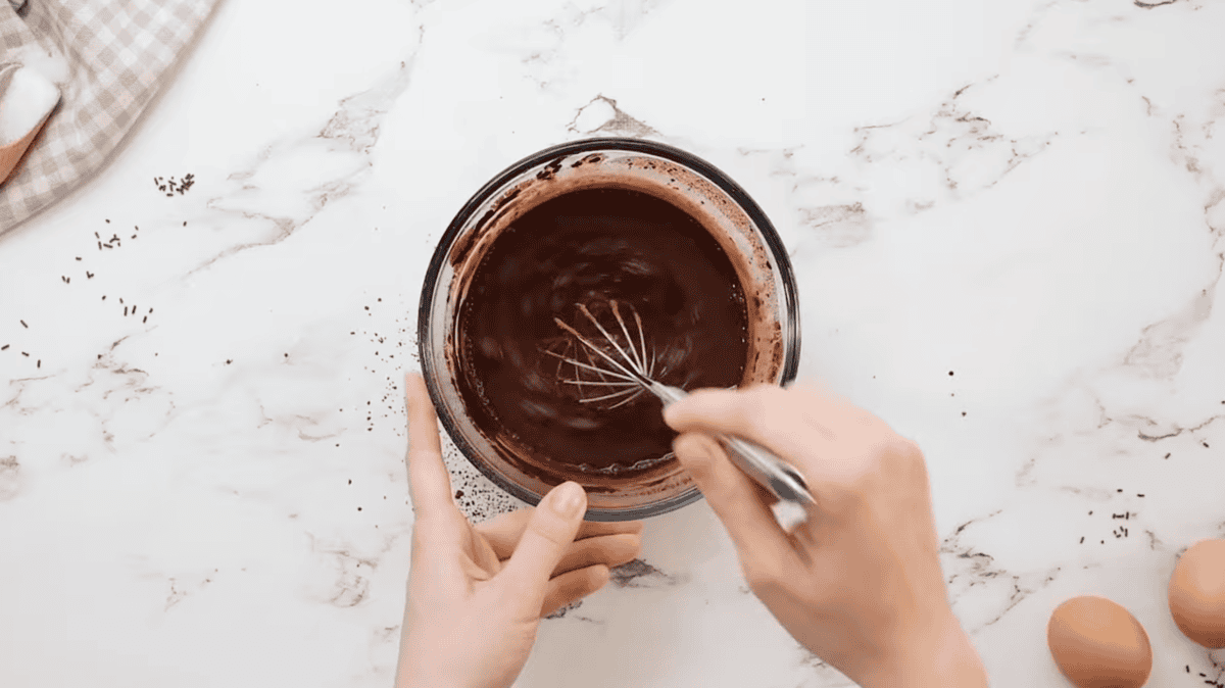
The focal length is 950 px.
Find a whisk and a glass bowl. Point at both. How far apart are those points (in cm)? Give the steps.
Whisk: at (639, 376), depth ~ 50.6 cm
Glass bowl: at (631, 176), depth ~ 51.5 cm
Difference in the image plane ~ 10.9 cm
Depth difference = 51.5 - 50.6 = 0.9 cm
Total distance = sqrt(difference in the image plane**2 + depth difference**2) = sqrt(10.9**2 + 0.9**2) = 10.9 cm
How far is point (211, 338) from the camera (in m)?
0.548
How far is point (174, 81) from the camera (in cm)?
54.8
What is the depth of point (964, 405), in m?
0.546
